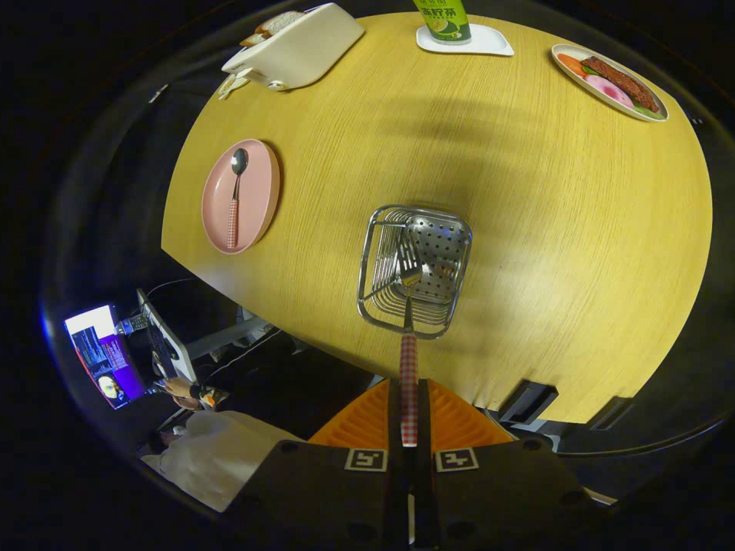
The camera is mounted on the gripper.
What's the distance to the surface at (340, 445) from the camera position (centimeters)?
7.4 cm
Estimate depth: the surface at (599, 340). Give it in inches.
7.4 in
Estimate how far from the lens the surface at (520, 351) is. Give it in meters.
0.235 m
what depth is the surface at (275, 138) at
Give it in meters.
0.328 m
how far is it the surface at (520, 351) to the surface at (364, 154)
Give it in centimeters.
32.7 cm
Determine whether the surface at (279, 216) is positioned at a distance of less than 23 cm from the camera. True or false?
false
